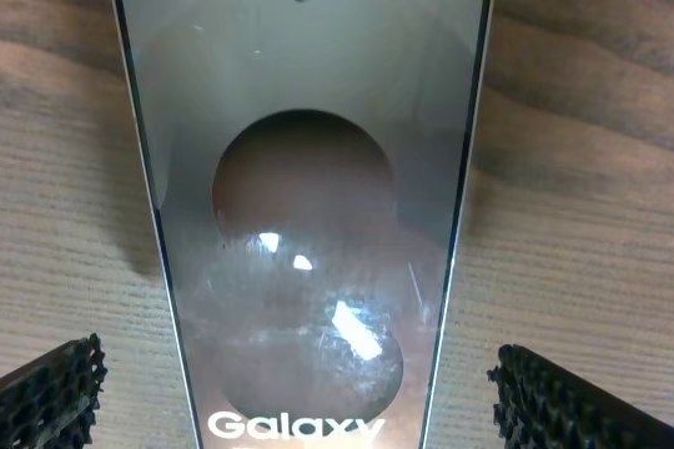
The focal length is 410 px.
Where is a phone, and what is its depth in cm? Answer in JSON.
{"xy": [306, 97], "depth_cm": 8.9}
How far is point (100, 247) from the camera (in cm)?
11.6
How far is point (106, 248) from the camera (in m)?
0.116
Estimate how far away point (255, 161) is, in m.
0.095
